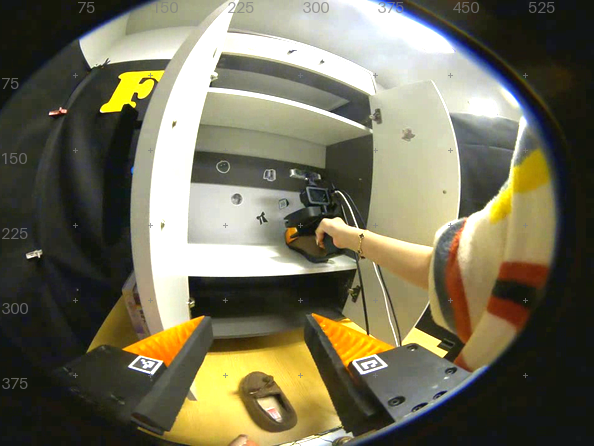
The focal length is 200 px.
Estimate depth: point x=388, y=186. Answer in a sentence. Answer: The camera depth at point x=388, y=186 is 48.8 cm.
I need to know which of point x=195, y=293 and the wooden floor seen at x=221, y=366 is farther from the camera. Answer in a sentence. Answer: From the camera's viewpoint, the farther of point x=195, y=293 and the wooden floor seen at x=221, y=366 is point x=195, y=293.
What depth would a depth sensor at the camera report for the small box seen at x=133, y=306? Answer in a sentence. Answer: By my estimate, the small box seen at x=133, y=306 is 34.8 cm from the camera.
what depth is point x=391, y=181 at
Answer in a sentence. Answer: Measured from the camera, point x=391, y=181 is 47.9 cm away.
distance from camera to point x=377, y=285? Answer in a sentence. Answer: The camera depth at point x=377, y=285 is 49.5 cm.
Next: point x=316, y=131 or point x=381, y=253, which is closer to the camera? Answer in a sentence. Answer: Weighing point x=316, y=131 against point x=381, y=253 for camera distance, the nearer is point x=381, y=253.
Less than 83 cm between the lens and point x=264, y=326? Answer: Yes.
